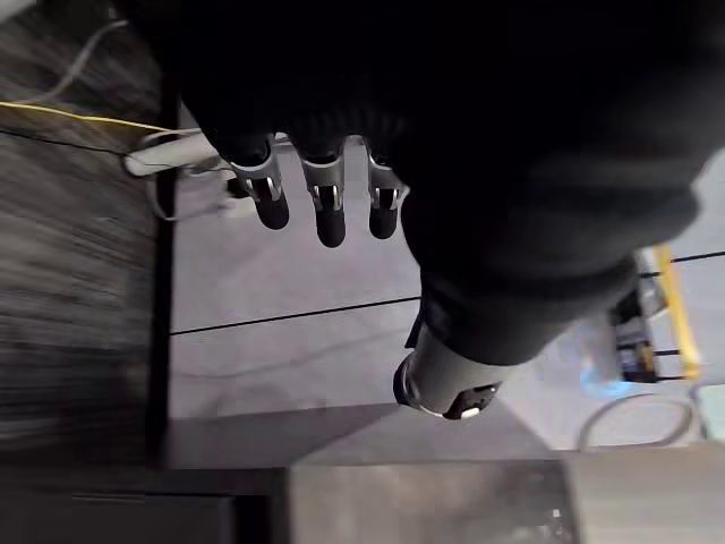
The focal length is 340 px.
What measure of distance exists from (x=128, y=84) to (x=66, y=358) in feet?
2.357

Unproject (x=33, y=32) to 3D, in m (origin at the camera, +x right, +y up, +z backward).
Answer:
(-0.700, 0.517, -0.682)

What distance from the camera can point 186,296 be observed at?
2.566 ft

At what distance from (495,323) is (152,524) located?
9.23 inches

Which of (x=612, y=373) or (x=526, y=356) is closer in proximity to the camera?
(x=526, y=356)

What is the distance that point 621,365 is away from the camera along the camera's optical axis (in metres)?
0.551

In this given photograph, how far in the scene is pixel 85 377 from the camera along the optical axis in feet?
2.207

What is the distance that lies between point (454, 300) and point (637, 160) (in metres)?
0.043

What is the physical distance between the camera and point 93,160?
2.511 feet

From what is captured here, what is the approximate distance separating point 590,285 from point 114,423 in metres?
0.907

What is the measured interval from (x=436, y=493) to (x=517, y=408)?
0.479 meters

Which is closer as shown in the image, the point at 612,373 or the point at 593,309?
the point at 593,309

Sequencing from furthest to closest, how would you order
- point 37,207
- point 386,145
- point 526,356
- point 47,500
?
point 37,207 → point 47,500 → point 526,356 → point 386,145

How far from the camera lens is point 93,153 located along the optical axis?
2.526 feet

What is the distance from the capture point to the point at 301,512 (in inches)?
7.08

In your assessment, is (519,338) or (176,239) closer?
(519,338)

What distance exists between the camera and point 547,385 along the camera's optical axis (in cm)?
58.1

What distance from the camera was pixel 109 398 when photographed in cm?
70.8

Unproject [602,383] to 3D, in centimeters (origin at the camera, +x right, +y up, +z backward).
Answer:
(37.1, -16.2, -56.4)

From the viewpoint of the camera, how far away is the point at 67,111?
73.2cm

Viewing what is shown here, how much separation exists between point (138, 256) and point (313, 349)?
0.495 m

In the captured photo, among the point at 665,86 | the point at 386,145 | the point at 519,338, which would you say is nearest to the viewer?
the point at 665,86

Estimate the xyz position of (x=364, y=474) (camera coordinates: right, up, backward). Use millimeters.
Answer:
(-5, -98, -177)
